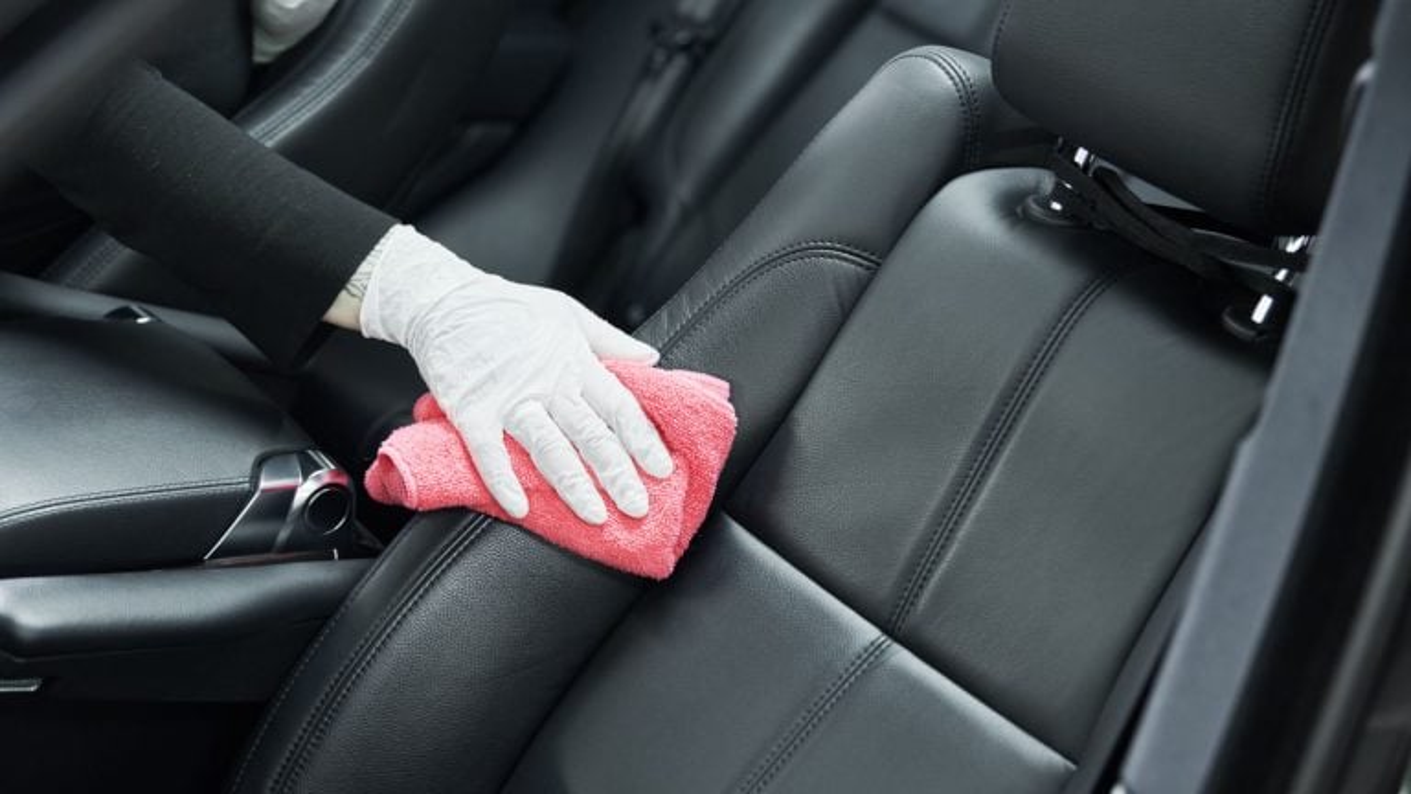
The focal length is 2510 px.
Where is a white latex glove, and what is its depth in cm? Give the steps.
Pixel: (517, 374)
Edge pixels: (377, 249), (645, 487)
Span in pixels = √((645 - 377)² + (487 - 249)²) = 358 px
Real span ≈ 21.3 cm
Depth = focal length × real span / span in pixels = 2510 × 21.3 / 358 = 149.3 cm
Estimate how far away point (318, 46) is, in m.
1.780
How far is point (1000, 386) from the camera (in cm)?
141.6
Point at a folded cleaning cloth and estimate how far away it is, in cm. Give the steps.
Pixel: (612, 543)
Edge pixels: (366, 480), (722, 465)
Span in pixels = √((722 - 366)² + (480 - 465)²) = 356 px
Real span ≈ 20.4 cm
Depth = focal length × real span / span in pixels = 2510 × 20.4 / 356 = 143.8 cm
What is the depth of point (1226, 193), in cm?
131.7
